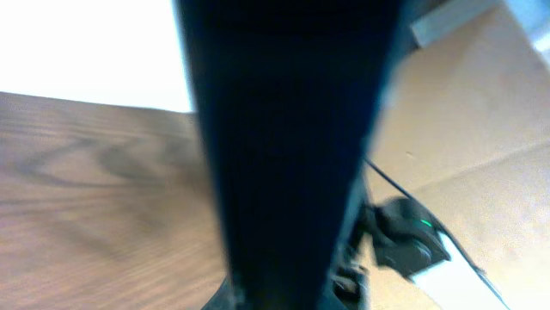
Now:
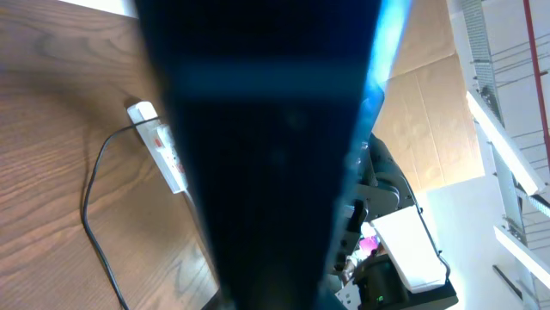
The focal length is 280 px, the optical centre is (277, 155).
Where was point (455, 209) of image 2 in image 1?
out of view
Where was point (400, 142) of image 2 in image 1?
[526, 228]
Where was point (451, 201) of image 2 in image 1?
out of view
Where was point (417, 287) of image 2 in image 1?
out of view
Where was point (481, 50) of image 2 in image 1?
out of view
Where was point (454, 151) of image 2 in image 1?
out of view
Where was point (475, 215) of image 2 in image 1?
out of view
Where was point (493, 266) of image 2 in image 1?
out of view
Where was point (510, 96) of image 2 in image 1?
out of view
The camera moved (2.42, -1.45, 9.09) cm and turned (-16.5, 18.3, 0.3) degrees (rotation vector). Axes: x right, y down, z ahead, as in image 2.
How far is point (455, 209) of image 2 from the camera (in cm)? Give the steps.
Match in image 1: out of view, so can't triangulate
Depth by eye ≈ 360.1 cm
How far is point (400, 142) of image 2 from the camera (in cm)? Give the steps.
Match in image 1: (526, 228)
Lens distortion: small
With the camera's turn undone = (526, 228) rotated by (16.5, -18.3, -0.3) degrees = (394, 139)
Shift in x = 394 - 400 = -6 px, too small to triangulate
Depth by eye ≈ 90.6 cm
